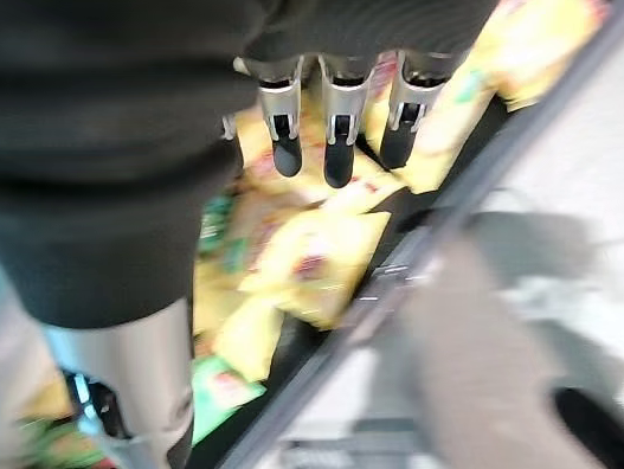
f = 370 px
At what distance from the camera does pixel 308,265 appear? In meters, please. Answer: Roughly 0.537 m from the viewpoint.
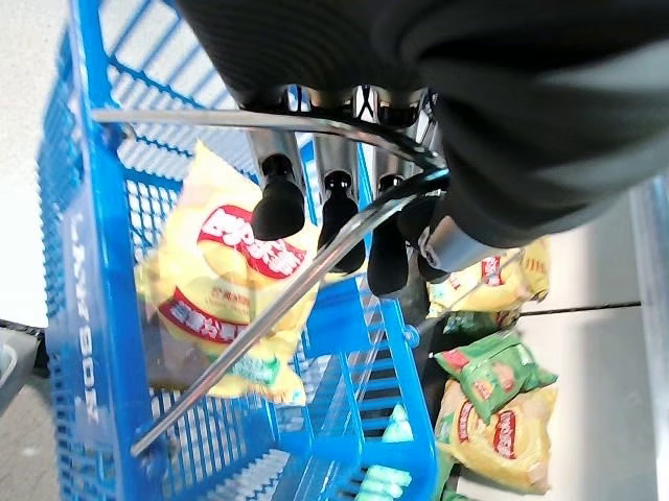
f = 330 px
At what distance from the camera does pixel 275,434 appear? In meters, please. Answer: Roughly 0.367 m from the viewpoint.
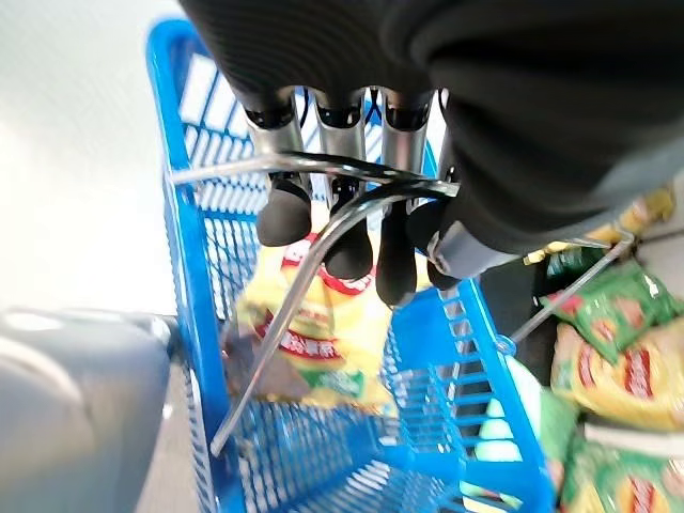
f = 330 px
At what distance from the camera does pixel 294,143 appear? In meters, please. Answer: Roughly 0.112 m from the viewpoint.
